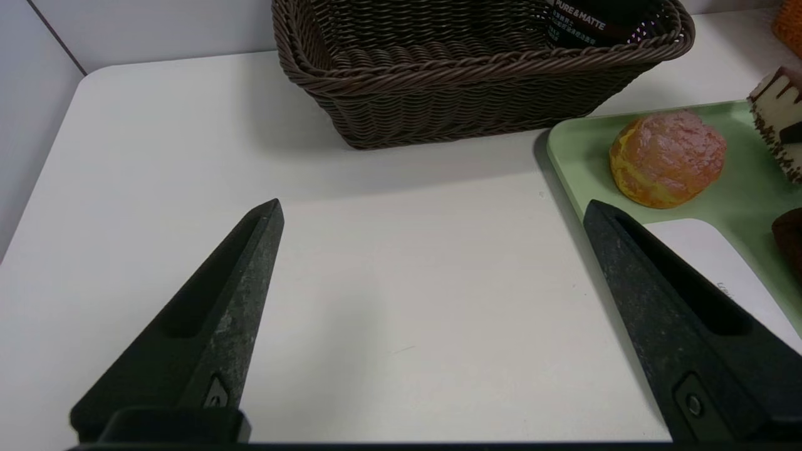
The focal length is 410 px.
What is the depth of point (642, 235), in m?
0.098
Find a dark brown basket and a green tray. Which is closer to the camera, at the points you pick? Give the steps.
Dark brown basket: pixel (424, 71), depth ≈ 25.5 cm
Green tray: pixel (753, 195), depth ≈ 32.0 cm
Depths: 25.5 < 32.0
Answer: dark brown basket
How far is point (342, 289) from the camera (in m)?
0.279
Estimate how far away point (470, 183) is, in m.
0.329
